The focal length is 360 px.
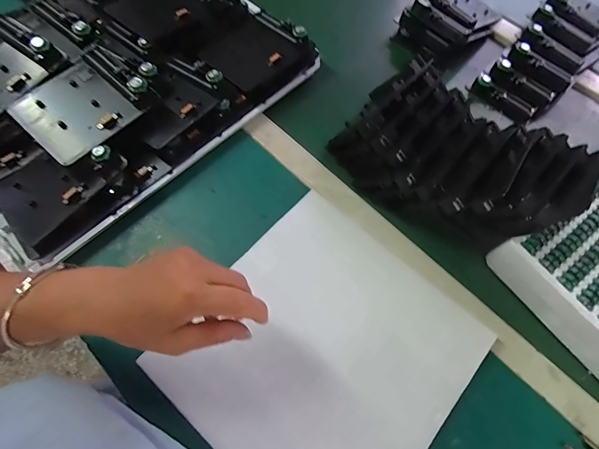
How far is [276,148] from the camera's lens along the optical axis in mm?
490

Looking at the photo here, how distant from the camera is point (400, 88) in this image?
0.43m

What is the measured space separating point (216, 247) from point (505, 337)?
34.1cm

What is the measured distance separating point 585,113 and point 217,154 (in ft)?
1.84

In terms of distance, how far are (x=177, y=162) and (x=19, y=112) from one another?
0.17 m

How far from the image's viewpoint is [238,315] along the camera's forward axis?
27.3 centimetres

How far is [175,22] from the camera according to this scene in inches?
20.03

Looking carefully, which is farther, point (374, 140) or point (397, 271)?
point (397, 271)

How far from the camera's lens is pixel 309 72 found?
0.53m

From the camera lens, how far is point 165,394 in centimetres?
38.0

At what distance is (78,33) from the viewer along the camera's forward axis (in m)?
0.49

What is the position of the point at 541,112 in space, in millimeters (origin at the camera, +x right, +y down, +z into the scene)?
(363, -167, 513)

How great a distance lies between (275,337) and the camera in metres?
0.42

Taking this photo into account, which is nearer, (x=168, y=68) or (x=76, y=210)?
(x=76, y=210)

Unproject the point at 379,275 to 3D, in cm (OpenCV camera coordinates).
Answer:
(10.1, 6.4, 43.8)

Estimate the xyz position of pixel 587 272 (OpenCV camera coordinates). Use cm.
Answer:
(31.1, 5.2, 36.7)

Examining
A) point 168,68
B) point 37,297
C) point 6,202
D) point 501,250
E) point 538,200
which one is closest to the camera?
point 37,297

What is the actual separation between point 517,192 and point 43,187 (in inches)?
20.46

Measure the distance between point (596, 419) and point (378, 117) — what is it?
1.296 feet

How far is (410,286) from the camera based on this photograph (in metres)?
0.43

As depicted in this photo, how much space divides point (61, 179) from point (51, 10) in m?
0.26

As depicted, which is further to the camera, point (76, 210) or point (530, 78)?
point (530, 78)

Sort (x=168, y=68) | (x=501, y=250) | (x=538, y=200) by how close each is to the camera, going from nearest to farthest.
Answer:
(x=538, y=200) < (x=501, y=250) < (x=168, y=68)
